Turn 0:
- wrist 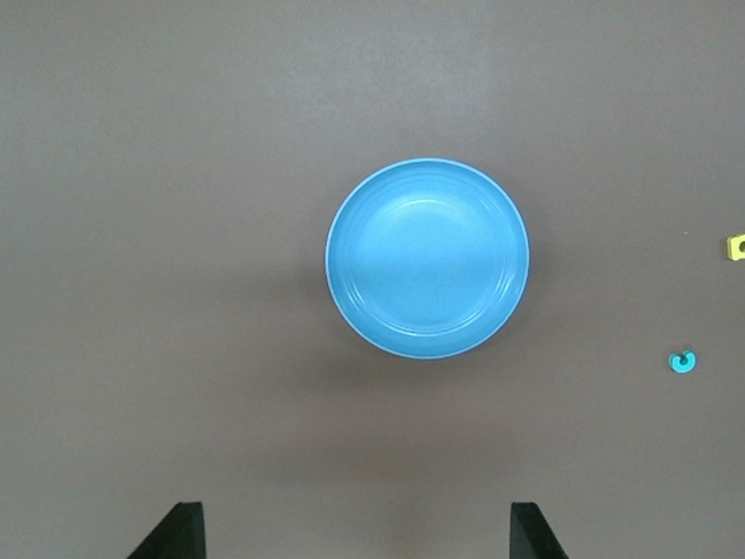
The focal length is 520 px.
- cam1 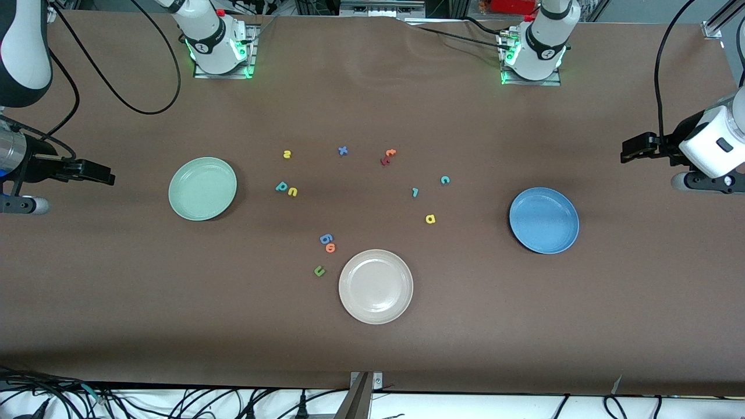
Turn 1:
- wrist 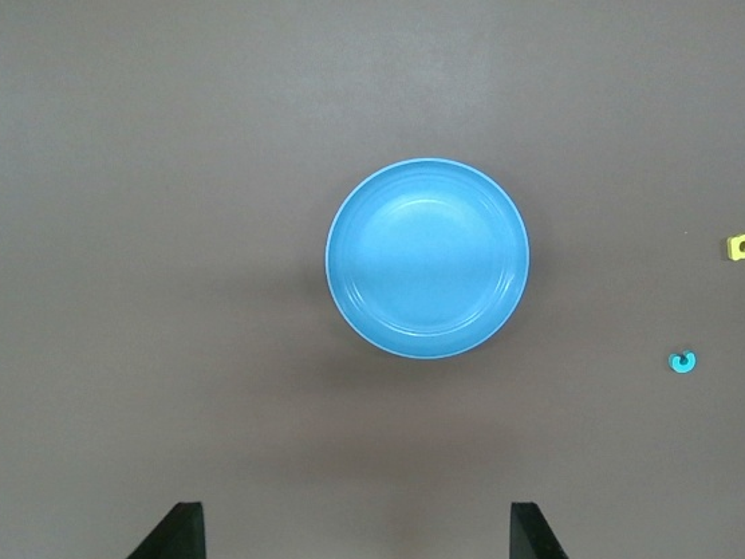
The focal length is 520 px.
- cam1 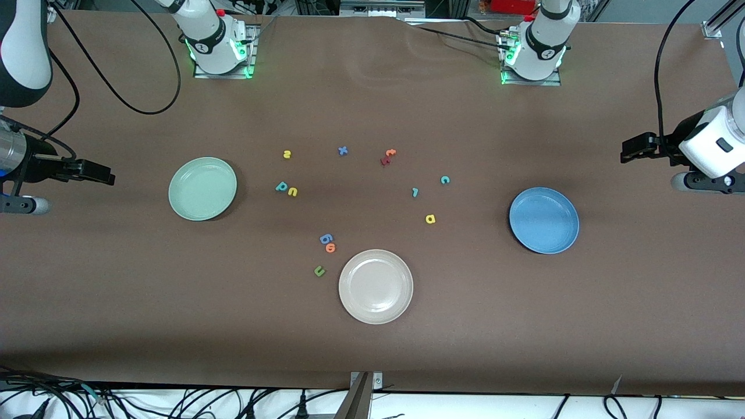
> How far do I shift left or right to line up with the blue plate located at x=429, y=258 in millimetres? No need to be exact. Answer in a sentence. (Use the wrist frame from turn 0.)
I'd say 48 millimetres right.
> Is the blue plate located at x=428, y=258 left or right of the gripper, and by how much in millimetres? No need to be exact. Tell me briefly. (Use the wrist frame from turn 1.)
Roughly 46 millimetres right.
